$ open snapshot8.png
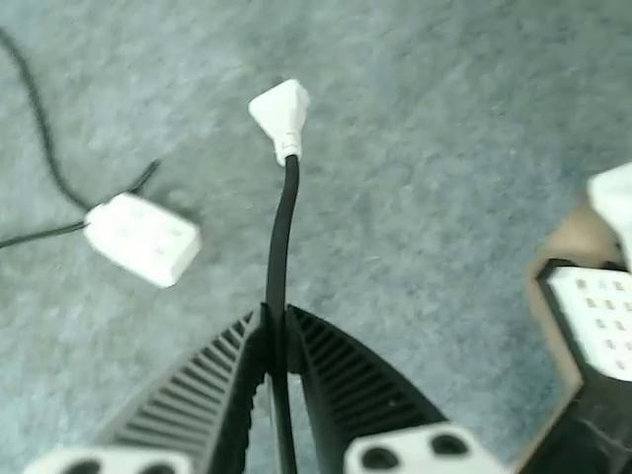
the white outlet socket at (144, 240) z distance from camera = 224 mm.
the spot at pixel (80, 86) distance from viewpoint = 255 mm.
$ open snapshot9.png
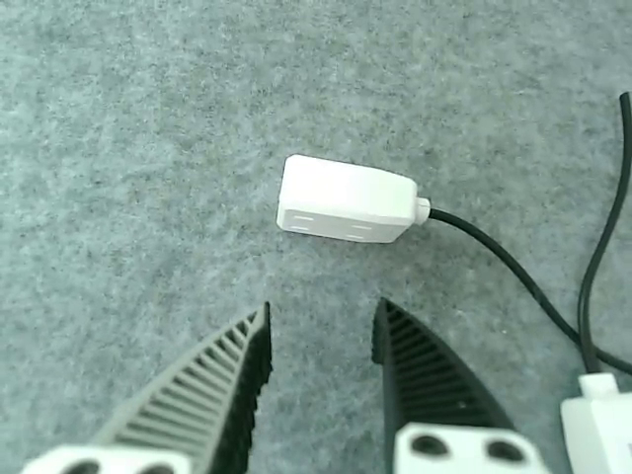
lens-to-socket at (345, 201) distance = 159 mm.
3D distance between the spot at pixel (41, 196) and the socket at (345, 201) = 125 mm.
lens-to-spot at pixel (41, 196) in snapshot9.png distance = 183 mm.
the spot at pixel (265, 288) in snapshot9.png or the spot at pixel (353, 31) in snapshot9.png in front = The spot at pixel (265, 288) in snapshot9.png.
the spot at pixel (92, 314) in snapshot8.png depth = 246 mm.
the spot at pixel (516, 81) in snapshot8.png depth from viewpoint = 241 mm.
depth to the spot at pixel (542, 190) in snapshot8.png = 236 mm.
